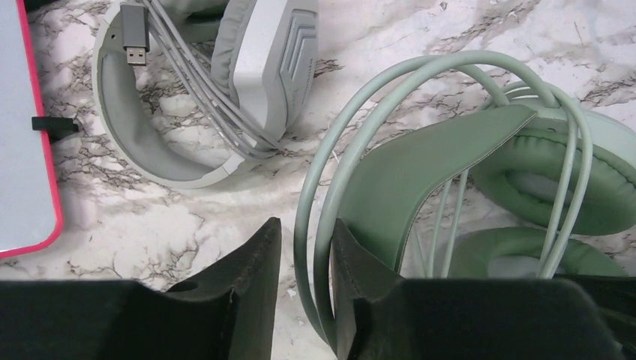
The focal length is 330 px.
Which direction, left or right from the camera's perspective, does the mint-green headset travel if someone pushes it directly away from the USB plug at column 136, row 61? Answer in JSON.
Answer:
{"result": "right"}
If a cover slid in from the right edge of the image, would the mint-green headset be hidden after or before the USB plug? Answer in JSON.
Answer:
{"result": "before"}
